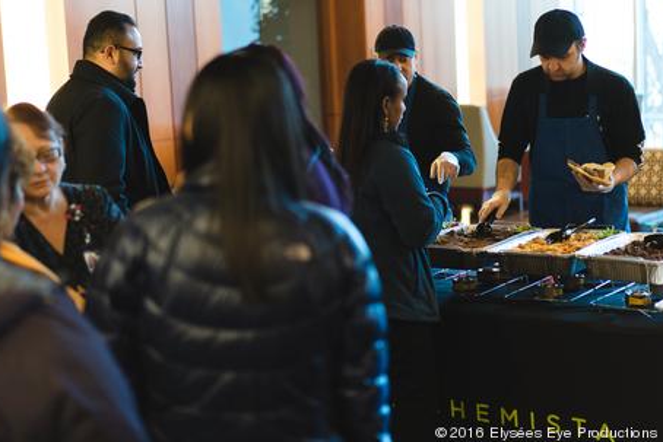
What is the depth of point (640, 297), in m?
3.123
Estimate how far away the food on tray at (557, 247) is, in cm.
342.0
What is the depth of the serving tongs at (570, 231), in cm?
350.7
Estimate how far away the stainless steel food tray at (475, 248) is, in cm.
349.2
